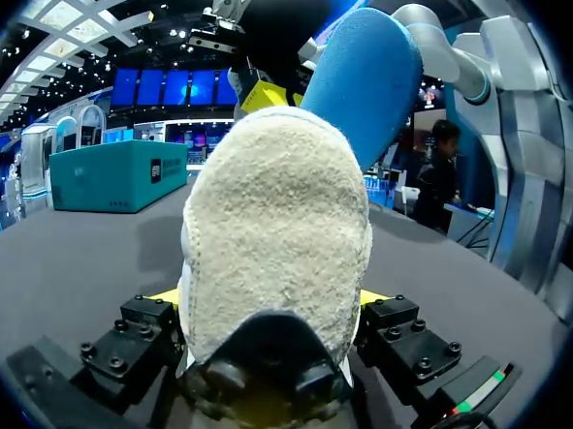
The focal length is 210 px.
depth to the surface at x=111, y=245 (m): 0.190
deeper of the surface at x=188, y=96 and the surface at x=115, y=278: surface at x=188, y=96
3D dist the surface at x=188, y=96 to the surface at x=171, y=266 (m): 5.844
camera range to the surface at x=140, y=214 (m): 0.313
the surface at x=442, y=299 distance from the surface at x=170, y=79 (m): 6.321
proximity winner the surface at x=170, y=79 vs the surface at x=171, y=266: surface at x=171, y=266
